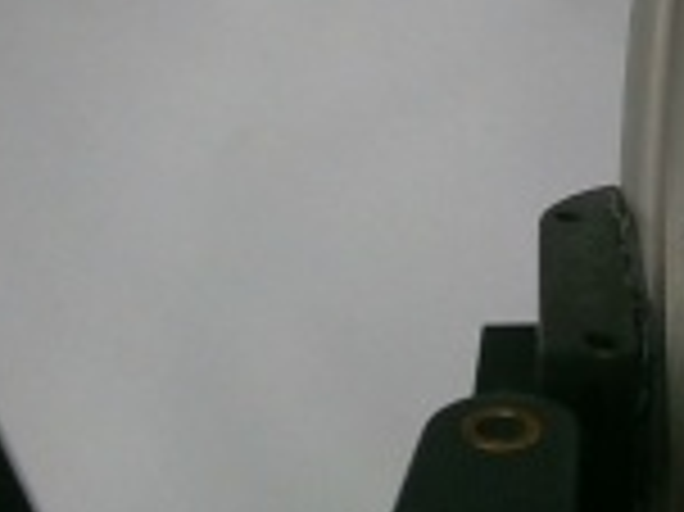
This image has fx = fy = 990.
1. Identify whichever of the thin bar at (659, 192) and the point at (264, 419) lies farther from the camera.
The farther one is the point at (264, 419).
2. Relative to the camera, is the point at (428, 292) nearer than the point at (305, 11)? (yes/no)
yes
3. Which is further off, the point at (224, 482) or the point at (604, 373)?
That would be the point at (224, 482).
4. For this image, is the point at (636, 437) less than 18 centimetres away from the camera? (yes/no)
yes
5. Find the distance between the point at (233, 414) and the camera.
The point at (233, 414) sits about 18.5 centimetres away.
